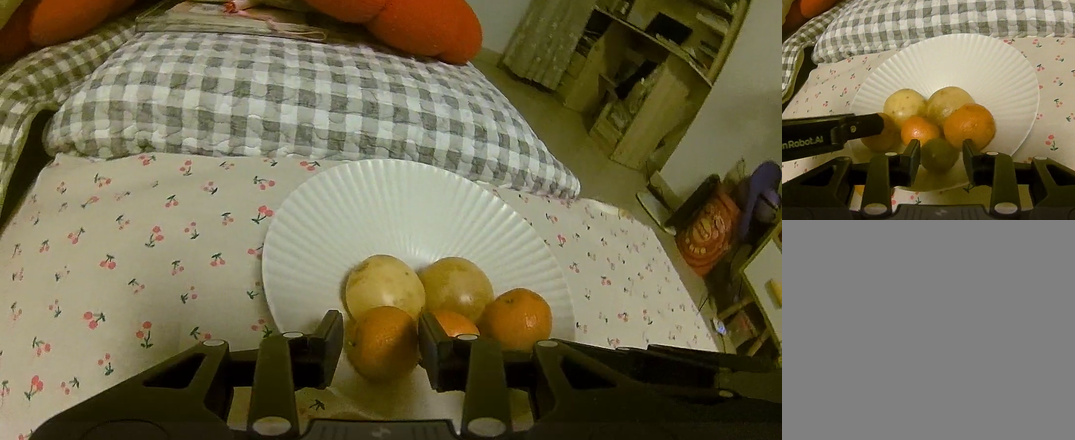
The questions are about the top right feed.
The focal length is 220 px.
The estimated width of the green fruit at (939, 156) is 3.0cm.
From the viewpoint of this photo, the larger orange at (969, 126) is 17.0cm away.
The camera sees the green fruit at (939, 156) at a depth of 17.0cm.
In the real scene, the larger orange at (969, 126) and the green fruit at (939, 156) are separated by 3.4cm, point to point.
